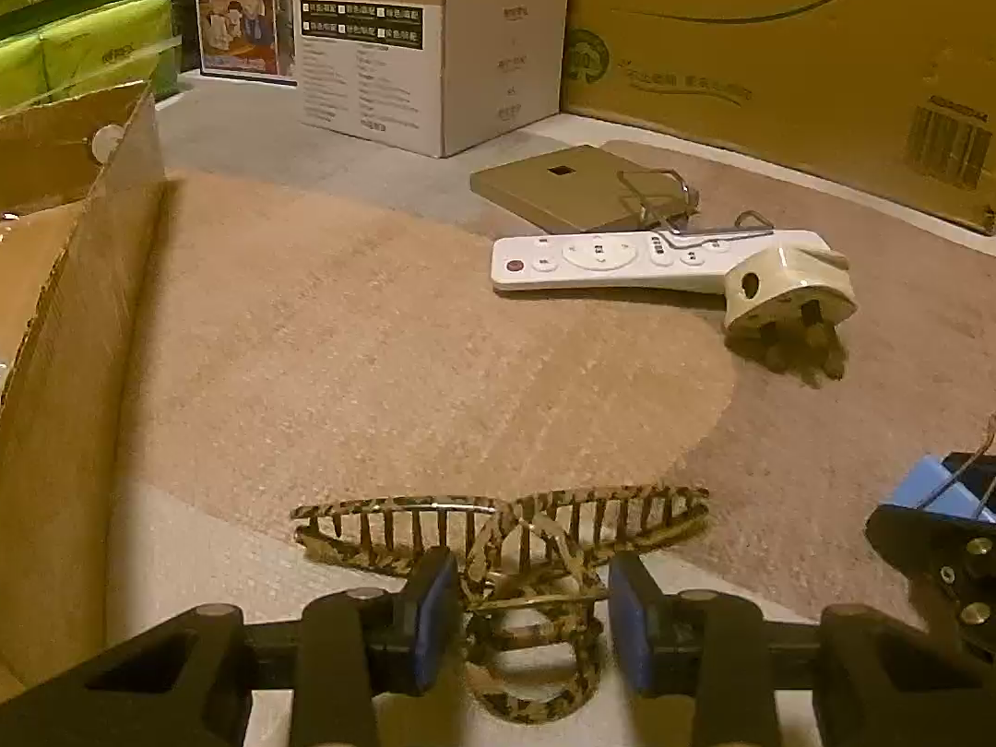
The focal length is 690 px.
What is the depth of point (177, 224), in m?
0.310
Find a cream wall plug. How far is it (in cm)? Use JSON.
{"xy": [787, 294], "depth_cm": 23.1}
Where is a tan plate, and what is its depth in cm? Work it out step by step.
Pixel: (556, 183)
Edges: (474, 193), (688, 185)
Apparent size = sqrt((688 - 474)**2 + (193 - 185)**2) = 214 px
Physical size ~ 11.3 cm
Distance = focal length * physical size / apparent size = 690 * 11.3 / 214 = 36.4 cm
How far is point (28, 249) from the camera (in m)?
0.285
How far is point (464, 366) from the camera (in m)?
0.237
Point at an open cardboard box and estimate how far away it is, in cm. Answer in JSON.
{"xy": [49, 368], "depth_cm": 14.1}
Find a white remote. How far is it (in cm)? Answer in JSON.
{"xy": [602, 262], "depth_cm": 27.3}
